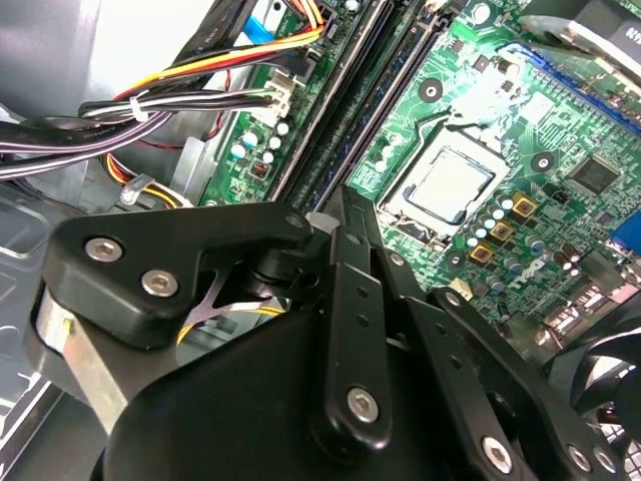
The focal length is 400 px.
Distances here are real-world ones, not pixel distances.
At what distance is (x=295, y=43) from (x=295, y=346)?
0.127 m

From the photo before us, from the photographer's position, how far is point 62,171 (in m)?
0.188

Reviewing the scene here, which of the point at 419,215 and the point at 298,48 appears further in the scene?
the point at 419,215

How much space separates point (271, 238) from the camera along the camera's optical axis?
10.4cm

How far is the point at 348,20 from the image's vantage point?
18.3cm

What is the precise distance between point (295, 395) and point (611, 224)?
0.811 feet

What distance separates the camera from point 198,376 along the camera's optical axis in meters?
0.062

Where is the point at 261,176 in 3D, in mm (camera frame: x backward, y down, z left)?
(-224, -34, 32)

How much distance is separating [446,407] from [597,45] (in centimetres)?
12.4

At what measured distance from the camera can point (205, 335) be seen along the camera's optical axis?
0.314 m

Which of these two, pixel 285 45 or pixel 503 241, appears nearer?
pixel 285 45

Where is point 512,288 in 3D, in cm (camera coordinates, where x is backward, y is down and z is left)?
(-26.3, 3.4, -12.9)

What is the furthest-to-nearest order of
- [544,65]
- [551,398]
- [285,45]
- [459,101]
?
[459,101] → [544,65] → [285,45] → [551,398]

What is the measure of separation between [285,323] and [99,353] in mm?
34

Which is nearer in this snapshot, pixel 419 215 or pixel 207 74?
pixel 207 74

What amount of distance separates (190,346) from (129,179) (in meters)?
0.143

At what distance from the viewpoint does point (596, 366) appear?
213 millimetres

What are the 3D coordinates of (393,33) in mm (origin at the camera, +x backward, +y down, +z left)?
(-183, -95, -34)

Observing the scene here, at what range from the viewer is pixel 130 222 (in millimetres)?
82

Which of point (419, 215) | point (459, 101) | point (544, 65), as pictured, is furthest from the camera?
point (419, 215)

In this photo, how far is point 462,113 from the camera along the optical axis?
8.10 inches

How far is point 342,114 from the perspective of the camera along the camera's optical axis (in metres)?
0.204

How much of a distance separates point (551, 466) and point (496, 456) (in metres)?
0.023
